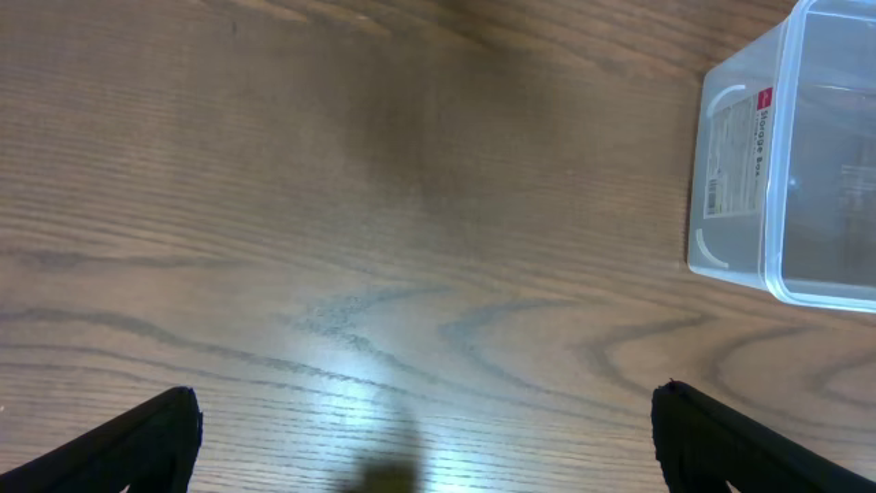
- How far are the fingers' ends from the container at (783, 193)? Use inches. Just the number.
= 10.1
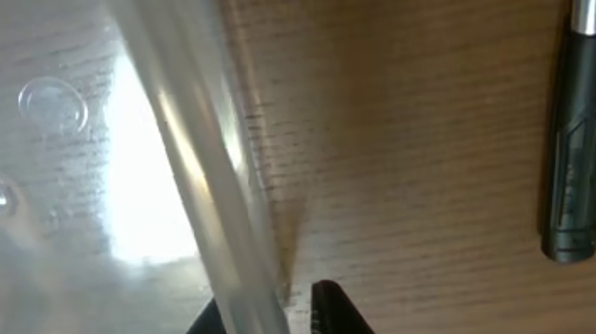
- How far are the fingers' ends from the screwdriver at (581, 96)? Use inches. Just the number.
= 4.5
